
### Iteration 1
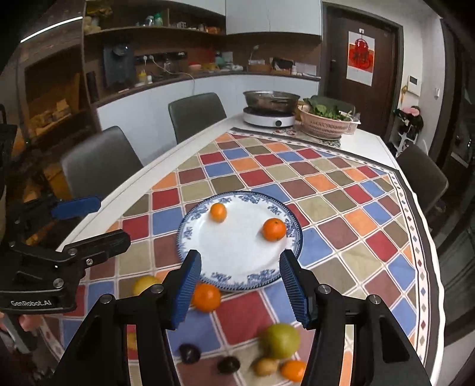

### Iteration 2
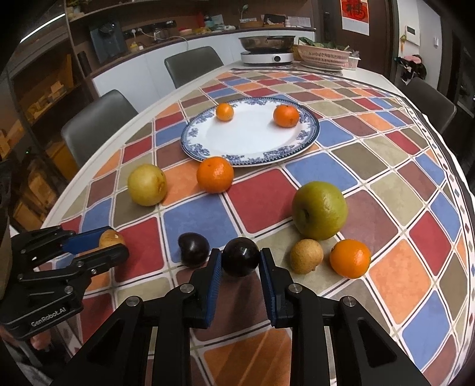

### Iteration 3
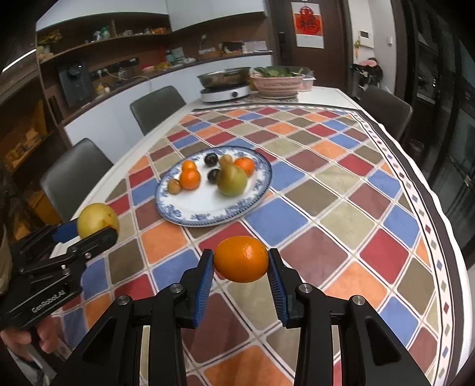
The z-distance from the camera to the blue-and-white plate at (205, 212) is 27.8 centimeters.
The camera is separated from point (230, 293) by 19.1 centimeters.
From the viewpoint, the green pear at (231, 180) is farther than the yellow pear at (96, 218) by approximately 14.2 centimeters.
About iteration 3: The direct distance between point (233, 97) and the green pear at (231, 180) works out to 62.1 centimeters.
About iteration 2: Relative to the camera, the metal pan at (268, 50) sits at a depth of 56.4 centimeters.
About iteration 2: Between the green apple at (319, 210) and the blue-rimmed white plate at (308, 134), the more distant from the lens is the blue-rimmed white plate.
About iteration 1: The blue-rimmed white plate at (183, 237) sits 30.6 centimeters from the camera.
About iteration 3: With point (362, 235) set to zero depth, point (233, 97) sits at 49.6 centimeters.
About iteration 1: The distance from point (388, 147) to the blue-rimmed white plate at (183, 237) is 229.1 centimeters.
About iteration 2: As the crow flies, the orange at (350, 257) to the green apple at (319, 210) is 4.5 centimeters.
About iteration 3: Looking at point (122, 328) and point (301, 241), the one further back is point (301, 241).
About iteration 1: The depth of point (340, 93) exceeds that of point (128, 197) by 124.4 centimeters.
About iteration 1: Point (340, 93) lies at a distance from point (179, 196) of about 225.9 centimeters.
